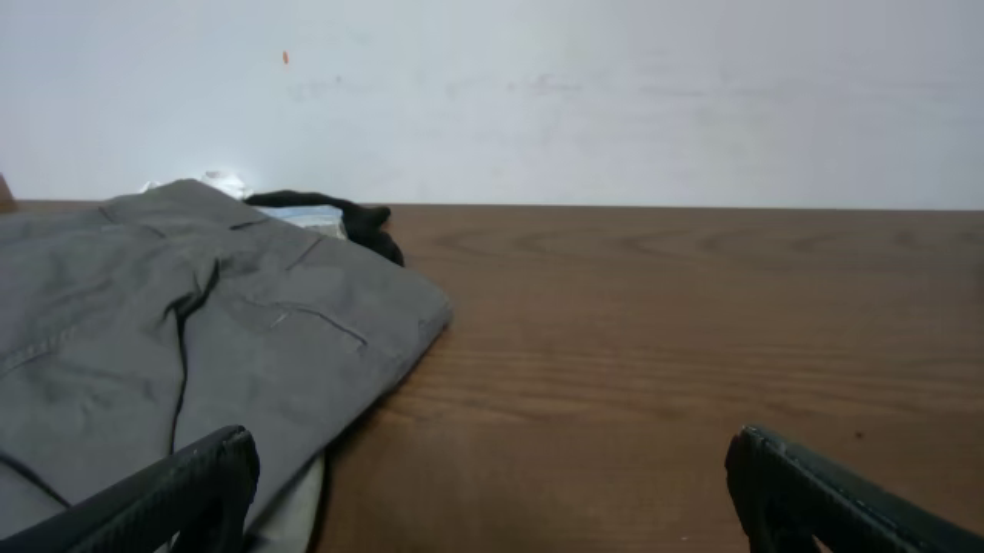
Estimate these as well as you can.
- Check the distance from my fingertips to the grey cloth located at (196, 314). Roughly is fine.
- 13 inches
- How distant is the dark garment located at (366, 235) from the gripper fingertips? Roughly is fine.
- 16 inches
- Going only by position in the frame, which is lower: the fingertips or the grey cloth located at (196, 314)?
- the fingertips
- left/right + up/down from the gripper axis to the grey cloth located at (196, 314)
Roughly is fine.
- left by 8 inches, down by 4 inches
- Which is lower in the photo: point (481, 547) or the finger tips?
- point (481, 547)
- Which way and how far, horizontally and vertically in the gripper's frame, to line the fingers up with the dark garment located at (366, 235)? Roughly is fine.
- left by 5 inches, down by 4 inches
